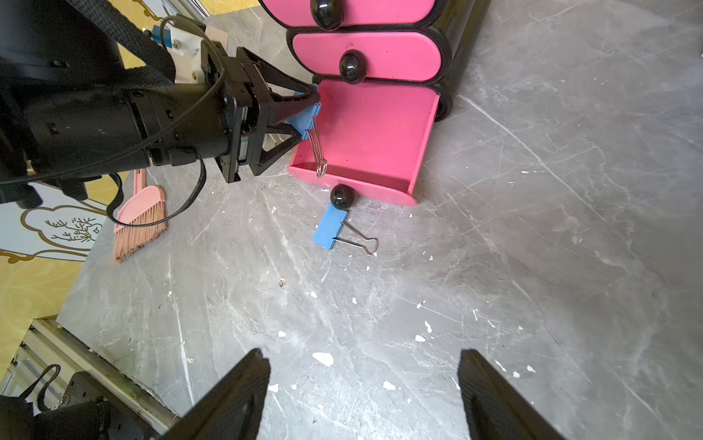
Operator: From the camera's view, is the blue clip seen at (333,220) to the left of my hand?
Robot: yes
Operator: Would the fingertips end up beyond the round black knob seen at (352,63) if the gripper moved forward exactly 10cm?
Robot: no
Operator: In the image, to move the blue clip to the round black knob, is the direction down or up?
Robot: up
